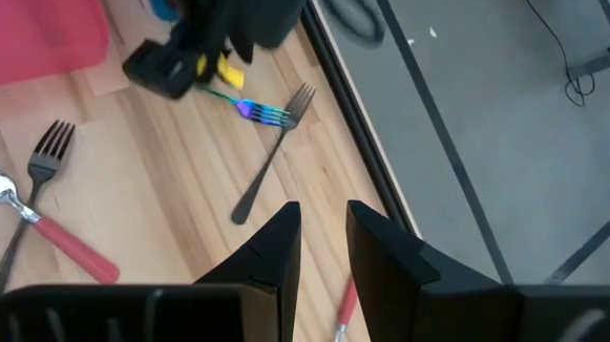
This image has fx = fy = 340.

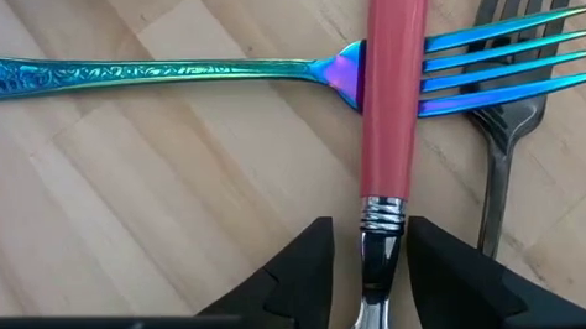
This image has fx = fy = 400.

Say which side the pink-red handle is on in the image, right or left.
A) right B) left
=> A)
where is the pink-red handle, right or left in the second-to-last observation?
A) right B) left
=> B)
